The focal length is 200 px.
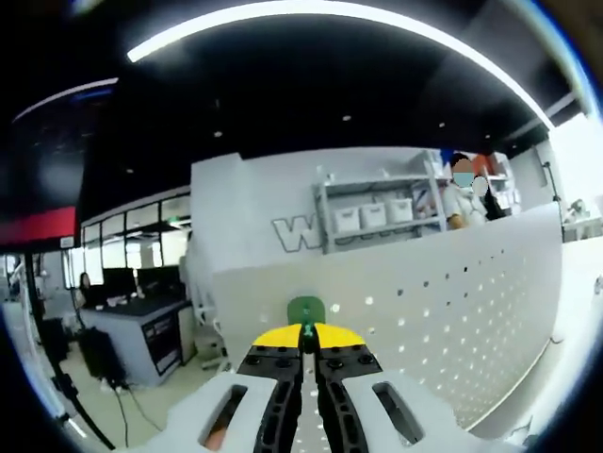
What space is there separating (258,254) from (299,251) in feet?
1.73

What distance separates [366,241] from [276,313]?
245.0cm

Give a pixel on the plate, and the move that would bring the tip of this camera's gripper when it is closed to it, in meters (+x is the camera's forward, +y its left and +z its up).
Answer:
(452, 311), offset (0.010, -0.138, -0.023)

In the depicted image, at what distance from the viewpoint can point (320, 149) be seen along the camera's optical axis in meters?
2.80

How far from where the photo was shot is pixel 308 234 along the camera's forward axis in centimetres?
260.9

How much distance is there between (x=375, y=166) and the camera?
9.074ft

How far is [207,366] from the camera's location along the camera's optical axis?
1.59 meters

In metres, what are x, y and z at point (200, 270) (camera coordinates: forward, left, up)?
(2.173, 1.265, -0.480)

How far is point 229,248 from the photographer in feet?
7.65

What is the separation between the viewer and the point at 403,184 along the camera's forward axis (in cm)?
248.0

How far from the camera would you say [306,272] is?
0.447ft

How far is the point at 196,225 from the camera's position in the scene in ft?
7.64

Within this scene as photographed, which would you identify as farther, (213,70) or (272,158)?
(272,158)

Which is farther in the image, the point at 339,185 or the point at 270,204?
the point at 270,204

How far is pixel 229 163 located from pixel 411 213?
2.38m

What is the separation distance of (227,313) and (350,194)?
102.75 inches

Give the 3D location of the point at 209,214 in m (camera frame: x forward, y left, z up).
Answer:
(2.368, 1.214, 0.207)

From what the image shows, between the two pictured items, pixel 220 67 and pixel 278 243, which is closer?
pixel 220 67
